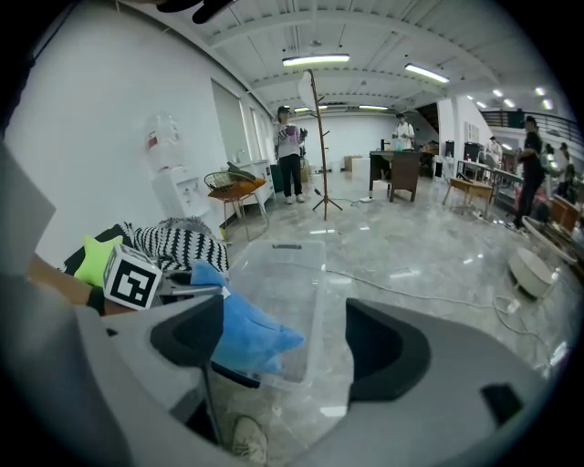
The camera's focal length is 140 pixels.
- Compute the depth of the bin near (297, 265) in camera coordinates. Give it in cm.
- approximately 84.5 centimeters
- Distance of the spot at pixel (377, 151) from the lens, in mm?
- approximately 1889 millimeters
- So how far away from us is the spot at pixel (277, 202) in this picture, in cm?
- approximately 253.9 centimeters
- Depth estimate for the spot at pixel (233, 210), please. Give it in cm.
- approximately 210.8 centimeters
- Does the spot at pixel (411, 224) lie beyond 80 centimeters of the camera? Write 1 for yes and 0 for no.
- 1
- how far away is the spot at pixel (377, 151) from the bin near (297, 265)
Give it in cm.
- approximately 239.8 centimeters
